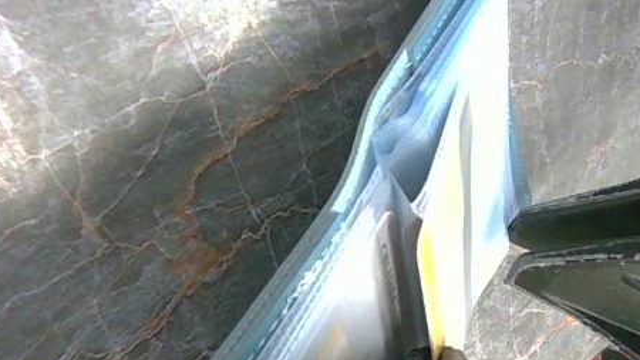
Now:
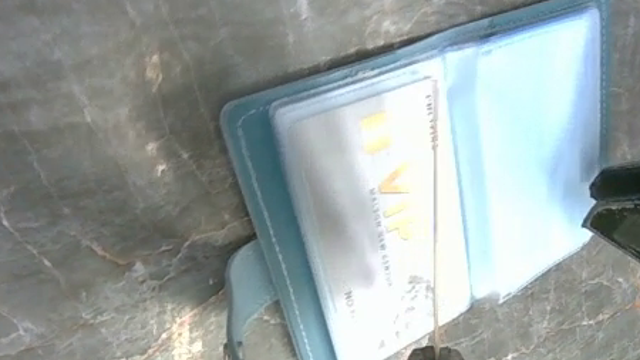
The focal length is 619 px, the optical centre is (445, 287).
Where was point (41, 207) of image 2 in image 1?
out of view
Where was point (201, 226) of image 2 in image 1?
out of view
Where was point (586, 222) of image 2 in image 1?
[520, 278]
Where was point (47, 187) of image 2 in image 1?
out of view
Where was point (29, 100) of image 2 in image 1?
out of view
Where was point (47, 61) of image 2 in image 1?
out of view
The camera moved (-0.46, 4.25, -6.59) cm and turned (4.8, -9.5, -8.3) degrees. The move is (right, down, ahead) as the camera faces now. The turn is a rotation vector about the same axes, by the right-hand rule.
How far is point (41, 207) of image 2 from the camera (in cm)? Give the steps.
Same point in image 1: out of view, so can't triangulate
Estimated depth ≈ 14.5 cm
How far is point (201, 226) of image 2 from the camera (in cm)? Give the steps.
Same point in image 1: out of view, so can't triangulate
Estimated depth ≈ 17.2 cm
